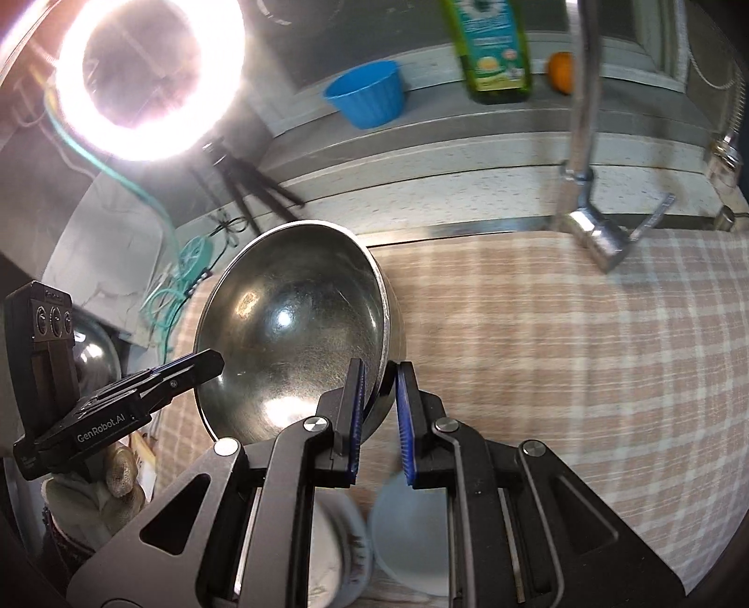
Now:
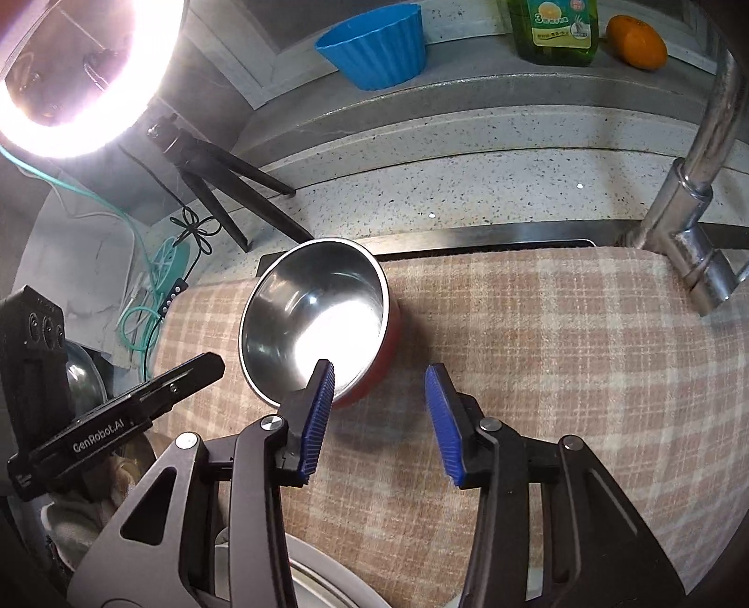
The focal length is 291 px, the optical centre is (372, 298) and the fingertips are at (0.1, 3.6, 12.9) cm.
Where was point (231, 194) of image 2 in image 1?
[258, 202]
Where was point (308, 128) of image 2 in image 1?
[317, 155]
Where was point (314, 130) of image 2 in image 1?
[321, 157]
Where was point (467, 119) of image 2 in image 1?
[432, 149]
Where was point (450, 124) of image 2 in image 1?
[419, 153]
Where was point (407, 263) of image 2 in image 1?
[380, 252]
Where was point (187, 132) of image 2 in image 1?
[228, 150]
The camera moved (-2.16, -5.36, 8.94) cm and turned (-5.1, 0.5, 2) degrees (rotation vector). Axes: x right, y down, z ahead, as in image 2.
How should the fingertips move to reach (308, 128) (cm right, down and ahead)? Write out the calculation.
Match in image 1: (317, 155)
Lens distortion: too large to triangulate
Depth by eye ≈ 25.3 cm
Right of the camera ≈ -6.5 cm
Down from the camera ≈ -17.2 cm
Offset = (right, down, depth) - fingertips = (-6.5, -17.2, 25.3) - (0.1, 3.6, 12.9) = (-6.6, -20.8, 12.4) cm
Would the fingertips close on that exact spot? no
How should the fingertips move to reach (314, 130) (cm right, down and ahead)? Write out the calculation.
Match in image 1: (321, 157)
Lens distortion: too large to triangulate
Depth by eye ≈ 25.4 cm
Right of the camera ≈ -5.9 cm
Down from the camera ≈ -16.9 cm
Offset = (right, down, depth) - fingertips = (-5.9, -16.9, 25.4) - (0.1, 3.6, 12.9) = (-6.0, -20.5, 12.5) cm
Would the fingertips close on that exact spot? no
